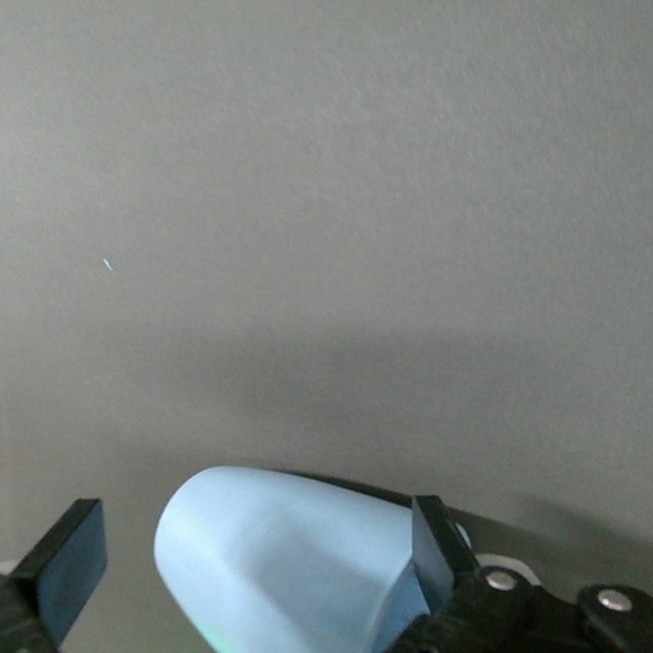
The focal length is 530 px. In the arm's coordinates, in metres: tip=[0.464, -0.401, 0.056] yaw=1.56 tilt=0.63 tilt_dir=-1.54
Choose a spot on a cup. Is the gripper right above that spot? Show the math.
Cup: at (290, 558)
Going straight down, the gripper lands at: (310, 500)
Error right in the image ~ 0.007 m, after correcting for the viewing angle (in raw pixels, the point is left of the landing spot)
Error up in the image ~ -0.009 m
Image right, in the arm's axes = (cos(yaw), sin(yaw)) = (cos(1.56), sin(1.56)) = (0.011, 1.000)
Image up, in the arm's axes = (-sin(yaw), cos(yaw)) = (-1.000, 0.011)
Move = error right * image right + error up * image up = 0.007 * (0.011, 1.000) + (-0.009) * (-1.000, 0.011) = (0.009, 0.007) m
New position = tip + move = (0.464, -0.401) + (0.009, 0.007) = (0.473, -0.394) m
Length of the move = sqrt(0.009**2 + 0.007**2) = 0.011 m
Lined up (within 0.02 m)? 0.011 < 0.02, so yes
